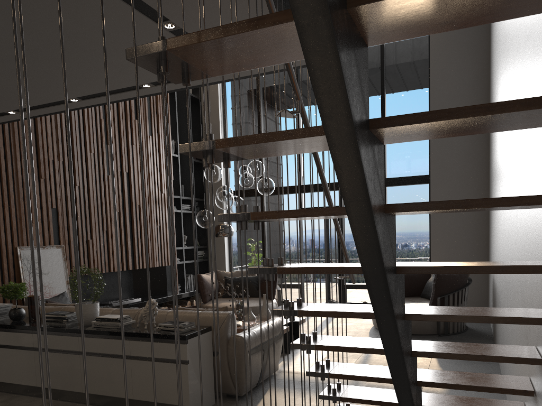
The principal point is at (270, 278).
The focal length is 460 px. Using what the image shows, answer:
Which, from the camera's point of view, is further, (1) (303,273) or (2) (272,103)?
(2) (272,103)

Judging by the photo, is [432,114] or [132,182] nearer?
[432,114]

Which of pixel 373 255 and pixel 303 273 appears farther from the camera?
pixel 303 273

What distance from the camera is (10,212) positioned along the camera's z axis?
18.8ft

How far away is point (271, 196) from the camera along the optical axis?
32.5 feet

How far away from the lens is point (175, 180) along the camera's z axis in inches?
368

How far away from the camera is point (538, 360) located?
2.03 meters

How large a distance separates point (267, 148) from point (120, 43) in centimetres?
184

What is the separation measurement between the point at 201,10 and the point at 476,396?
3.66 metres

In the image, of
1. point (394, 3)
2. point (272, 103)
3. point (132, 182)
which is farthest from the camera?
point (272, 103)

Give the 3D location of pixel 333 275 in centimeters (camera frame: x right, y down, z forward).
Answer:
(134, -7, 991)

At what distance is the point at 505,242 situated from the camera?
417cm

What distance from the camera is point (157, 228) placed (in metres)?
8.41

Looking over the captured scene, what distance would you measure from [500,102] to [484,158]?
7701 mm

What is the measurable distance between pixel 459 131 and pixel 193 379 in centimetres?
300

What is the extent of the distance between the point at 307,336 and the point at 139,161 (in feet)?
20.9

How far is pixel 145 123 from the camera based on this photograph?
26.5 feet

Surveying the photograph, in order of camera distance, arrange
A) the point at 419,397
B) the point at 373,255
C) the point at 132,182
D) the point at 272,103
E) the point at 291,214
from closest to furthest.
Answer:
the point at 373,255
the point at 291,214
the point at 419,397
the point at 132,182
the point at 272,103

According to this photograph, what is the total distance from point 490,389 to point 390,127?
1.65 m

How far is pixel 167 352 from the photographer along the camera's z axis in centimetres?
379

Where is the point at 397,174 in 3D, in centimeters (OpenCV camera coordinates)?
(241, -199, 885)

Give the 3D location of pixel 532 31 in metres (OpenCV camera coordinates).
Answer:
(1.36, -1.29, 2.41)

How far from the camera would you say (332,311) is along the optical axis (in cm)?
213
